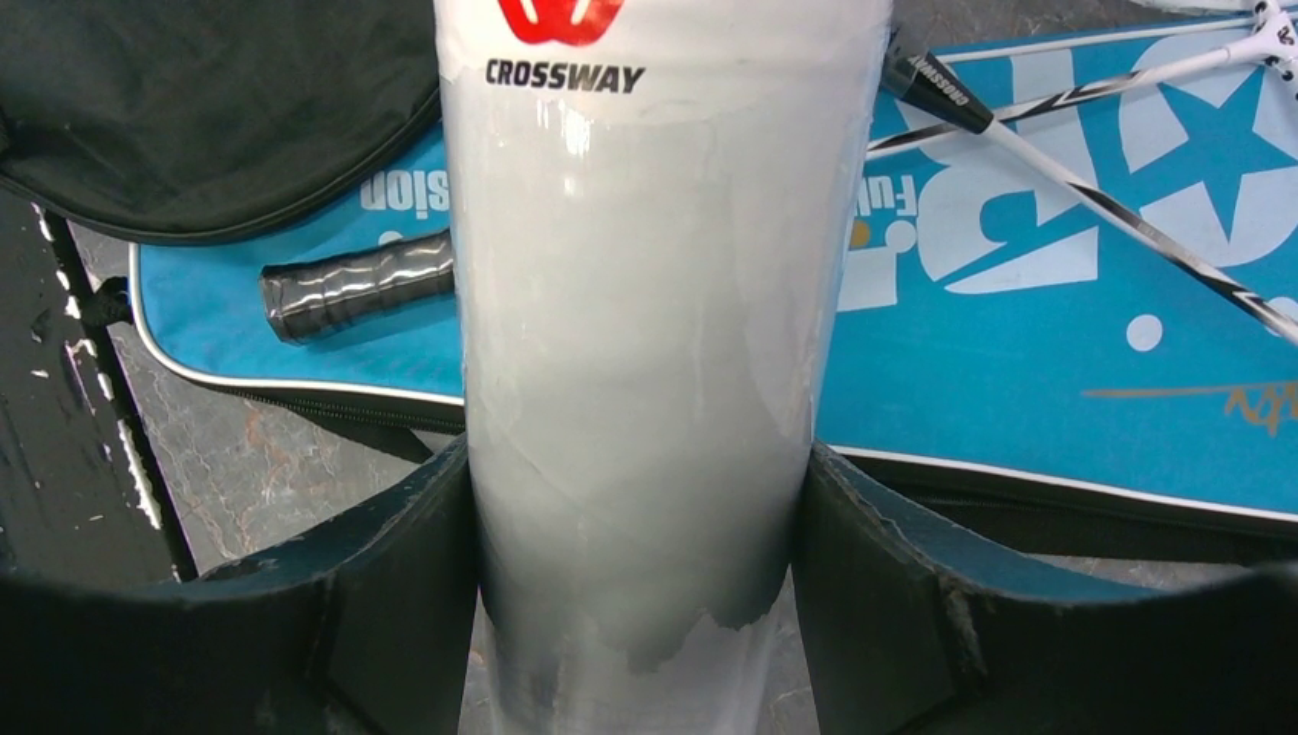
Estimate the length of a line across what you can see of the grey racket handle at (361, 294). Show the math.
Real span ≈ 2.4 cm
Endpoints: (353, 253), (366, 318)
Apparent span = √((366 − 353)² + (318 − 253)²) = 66 px
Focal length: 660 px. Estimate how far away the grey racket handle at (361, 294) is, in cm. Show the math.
Depth = focal length × real span ÷ apparent span = 660 × 2.4 ÷ 66 = 24.0 cm
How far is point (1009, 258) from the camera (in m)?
0.278
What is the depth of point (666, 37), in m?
0.073
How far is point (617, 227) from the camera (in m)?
0.083
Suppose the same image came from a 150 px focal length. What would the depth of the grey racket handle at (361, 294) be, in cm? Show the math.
Depth = focal length × real span ÷ apparent span = 150 × 2.4 ÷ 66 = 5.5 cm
